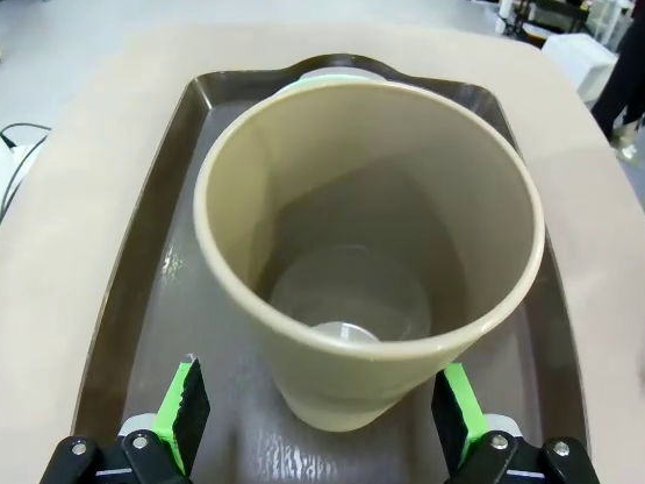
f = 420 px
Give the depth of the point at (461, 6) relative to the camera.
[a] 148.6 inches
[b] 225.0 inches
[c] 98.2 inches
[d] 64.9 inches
[c]
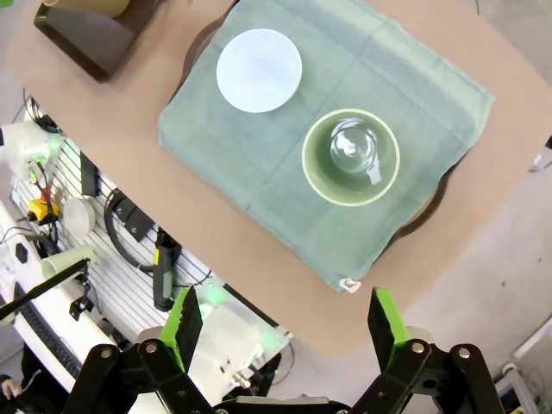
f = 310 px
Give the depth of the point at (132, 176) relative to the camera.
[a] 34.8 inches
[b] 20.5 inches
[b]
